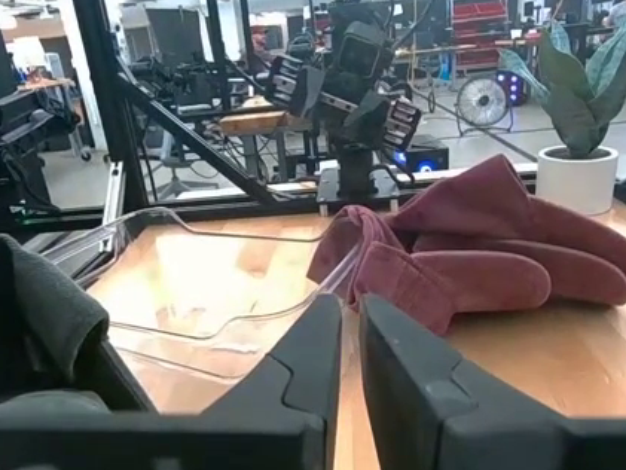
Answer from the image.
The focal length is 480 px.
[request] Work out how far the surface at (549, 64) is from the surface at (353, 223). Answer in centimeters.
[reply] 35.9
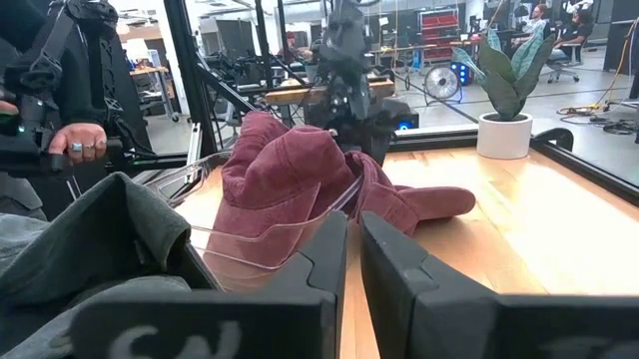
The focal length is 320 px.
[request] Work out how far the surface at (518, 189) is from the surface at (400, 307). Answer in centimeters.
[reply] 55.1
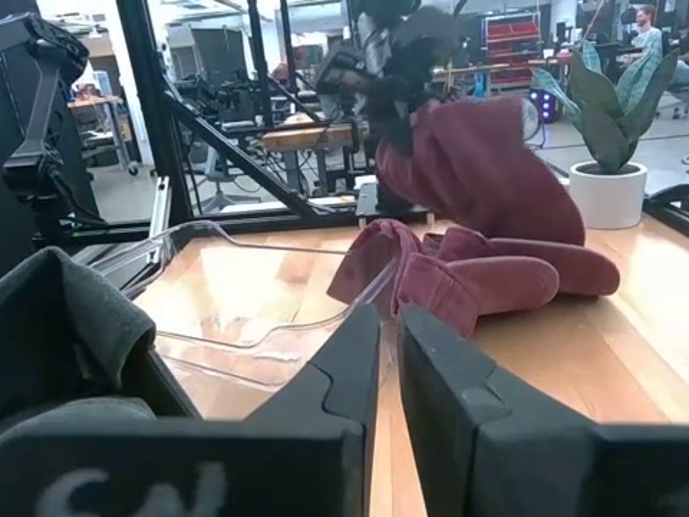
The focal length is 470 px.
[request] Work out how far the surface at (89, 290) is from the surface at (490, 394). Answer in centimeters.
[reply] 26.3
